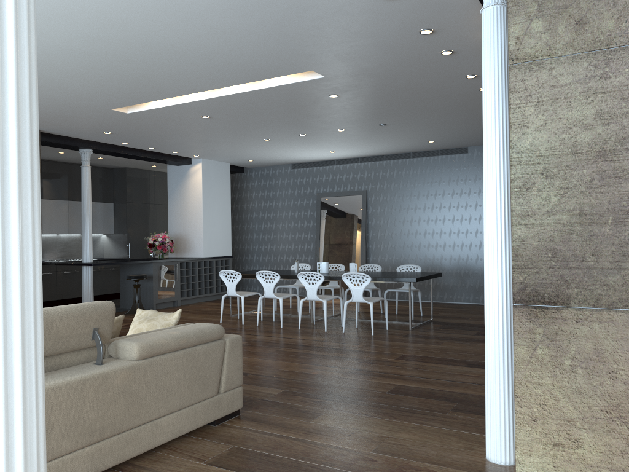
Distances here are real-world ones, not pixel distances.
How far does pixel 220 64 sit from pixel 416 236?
6580mm

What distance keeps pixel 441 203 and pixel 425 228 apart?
0.58m

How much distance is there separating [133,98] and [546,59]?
535cm

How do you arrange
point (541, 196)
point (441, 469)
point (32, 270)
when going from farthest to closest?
1. point (441, 469)
2. point (541, 196)
3. point (32, 270)

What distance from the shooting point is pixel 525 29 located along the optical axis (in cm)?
225

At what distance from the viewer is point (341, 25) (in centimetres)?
437

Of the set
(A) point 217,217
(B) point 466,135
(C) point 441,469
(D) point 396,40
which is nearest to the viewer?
(C) point 441,469

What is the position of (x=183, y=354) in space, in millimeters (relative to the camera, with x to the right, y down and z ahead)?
(-841, 759, 3495)

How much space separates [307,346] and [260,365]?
1.05 metres

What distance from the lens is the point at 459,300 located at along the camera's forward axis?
34.4ft

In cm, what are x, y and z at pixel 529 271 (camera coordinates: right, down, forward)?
(89, 15, 225)

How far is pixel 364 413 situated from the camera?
158 inches

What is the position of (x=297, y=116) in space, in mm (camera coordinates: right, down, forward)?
(-235, -1665, 7593)

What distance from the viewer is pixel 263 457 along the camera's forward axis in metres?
3.23

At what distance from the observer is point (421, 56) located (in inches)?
202

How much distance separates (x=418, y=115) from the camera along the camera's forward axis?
7676mm

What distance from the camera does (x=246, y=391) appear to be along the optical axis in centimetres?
465

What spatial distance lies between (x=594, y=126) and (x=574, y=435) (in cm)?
122

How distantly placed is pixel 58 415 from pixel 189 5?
2870 millimetres

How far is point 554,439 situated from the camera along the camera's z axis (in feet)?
7.22

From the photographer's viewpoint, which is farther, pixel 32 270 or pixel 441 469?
pixel 441 469

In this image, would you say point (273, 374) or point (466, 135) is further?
point (466, 135)

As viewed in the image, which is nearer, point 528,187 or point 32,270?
point 32,270
